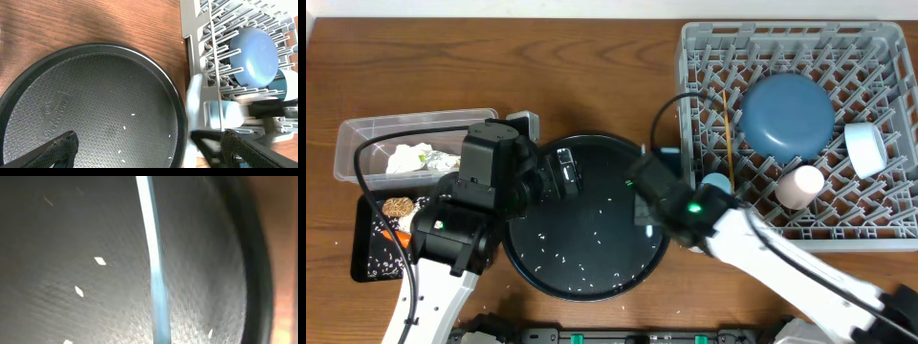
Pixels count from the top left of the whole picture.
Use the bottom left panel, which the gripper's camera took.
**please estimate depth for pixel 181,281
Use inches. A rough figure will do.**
8 inches

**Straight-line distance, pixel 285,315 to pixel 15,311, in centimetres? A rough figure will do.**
23 centimetres

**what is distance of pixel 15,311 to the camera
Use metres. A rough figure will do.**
0.24 metres

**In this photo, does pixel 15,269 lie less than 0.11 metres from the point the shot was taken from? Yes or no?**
no

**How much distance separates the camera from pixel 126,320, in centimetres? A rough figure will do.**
21 centimetres

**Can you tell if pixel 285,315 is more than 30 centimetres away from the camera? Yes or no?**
no

